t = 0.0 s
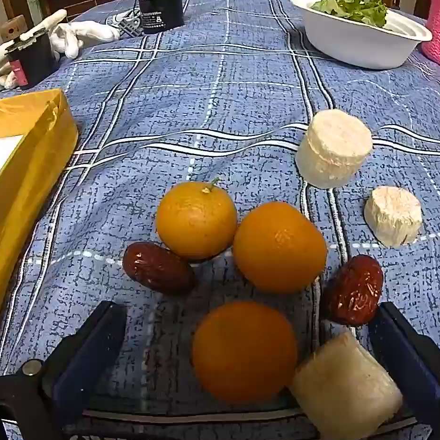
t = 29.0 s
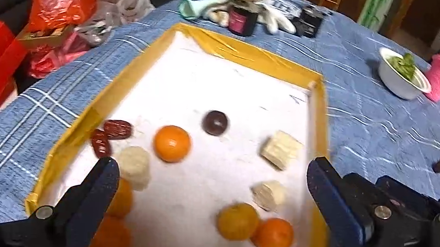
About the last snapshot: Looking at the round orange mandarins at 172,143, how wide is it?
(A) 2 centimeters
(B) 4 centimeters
B
